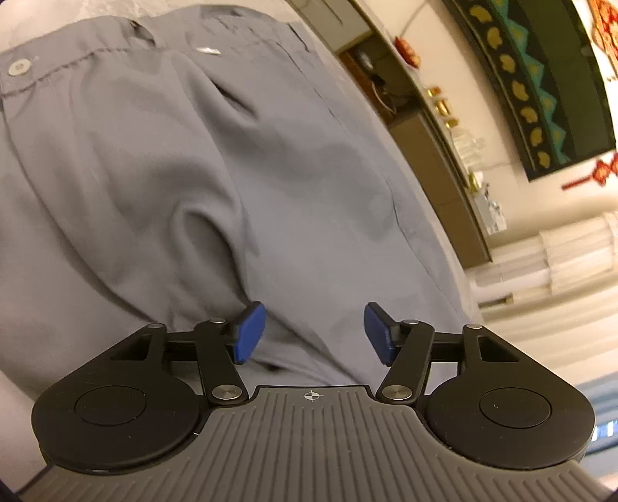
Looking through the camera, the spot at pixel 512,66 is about 114 centimeters away.
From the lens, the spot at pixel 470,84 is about 141 centimeters away.
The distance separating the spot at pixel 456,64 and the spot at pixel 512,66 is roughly 37 centimeters.
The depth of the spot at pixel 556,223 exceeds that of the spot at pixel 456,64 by 40 centimeters.
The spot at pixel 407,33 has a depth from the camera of 134 centimeters.
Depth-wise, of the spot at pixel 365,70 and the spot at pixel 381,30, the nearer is the spot at pixel 381,30.
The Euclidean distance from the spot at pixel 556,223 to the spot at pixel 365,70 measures 192 centimeters.
